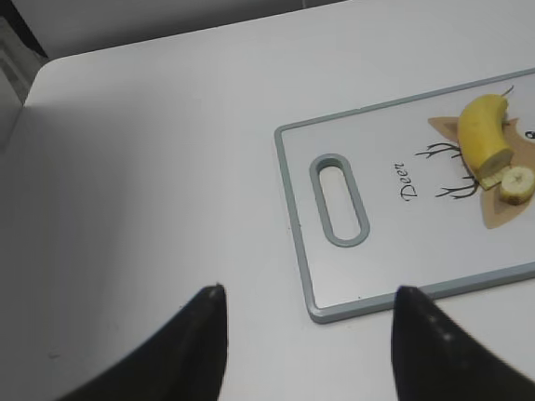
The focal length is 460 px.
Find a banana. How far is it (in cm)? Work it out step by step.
Position in the image: (519, 180)
Edges: (518, 167), (518, 204)
Apparent size = 204 − 167 = 37 px
Real size ≈ 3.2 cm
Depth = focal length × real size ÷ apparent size = 460 × 3.2 ÷ 37 = 39.8 cm
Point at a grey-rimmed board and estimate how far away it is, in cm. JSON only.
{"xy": [429, 240], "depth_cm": 37.0}
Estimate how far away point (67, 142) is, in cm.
50.8
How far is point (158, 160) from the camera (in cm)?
47.4
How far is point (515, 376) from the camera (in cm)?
7.8
